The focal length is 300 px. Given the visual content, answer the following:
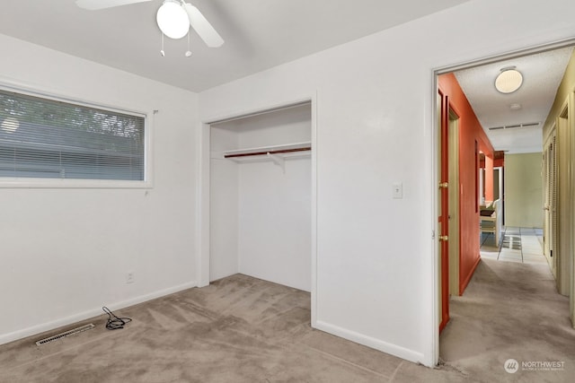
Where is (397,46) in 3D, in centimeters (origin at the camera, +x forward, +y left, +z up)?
(224, -82, 109)

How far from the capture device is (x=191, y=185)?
12.4 ft

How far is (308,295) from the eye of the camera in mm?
3494

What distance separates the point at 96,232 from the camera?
116 inches

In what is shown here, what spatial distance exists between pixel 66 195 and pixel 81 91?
1.00 m

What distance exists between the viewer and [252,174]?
4242 millimetres

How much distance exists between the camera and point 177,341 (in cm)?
243

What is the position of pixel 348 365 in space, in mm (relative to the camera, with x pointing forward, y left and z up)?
(2098, -425, -1222)

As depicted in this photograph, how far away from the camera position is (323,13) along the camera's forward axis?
210 cm

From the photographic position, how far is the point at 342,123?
251 centimetres

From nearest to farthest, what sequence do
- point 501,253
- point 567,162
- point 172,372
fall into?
point 172,372 < point 567,162 < point 501,253

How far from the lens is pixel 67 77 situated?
9.06 ft

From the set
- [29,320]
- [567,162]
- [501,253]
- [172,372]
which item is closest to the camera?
[172,372]

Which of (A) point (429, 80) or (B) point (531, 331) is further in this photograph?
(B) point (531, 331)

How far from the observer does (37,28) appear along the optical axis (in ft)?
7.57

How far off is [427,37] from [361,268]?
5.85 ft

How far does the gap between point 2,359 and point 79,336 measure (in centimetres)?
47

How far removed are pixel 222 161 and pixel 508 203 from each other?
32.3 feet

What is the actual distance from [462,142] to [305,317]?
108 inches

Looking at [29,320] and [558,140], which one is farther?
[558,140]

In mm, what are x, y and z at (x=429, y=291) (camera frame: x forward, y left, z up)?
(2086, -986, -695)

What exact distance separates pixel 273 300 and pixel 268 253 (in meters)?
0.84

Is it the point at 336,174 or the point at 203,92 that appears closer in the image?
the point at 336,174
